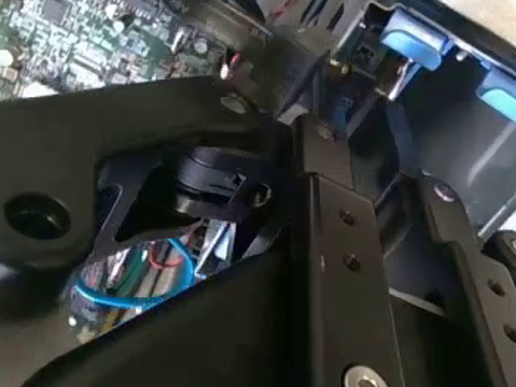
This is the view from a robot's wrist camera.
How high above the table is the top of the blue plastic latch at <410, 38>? It reaches 15.4 centimetres.
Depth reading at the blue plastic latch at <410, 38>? Estimated at 15.0 centimetres.
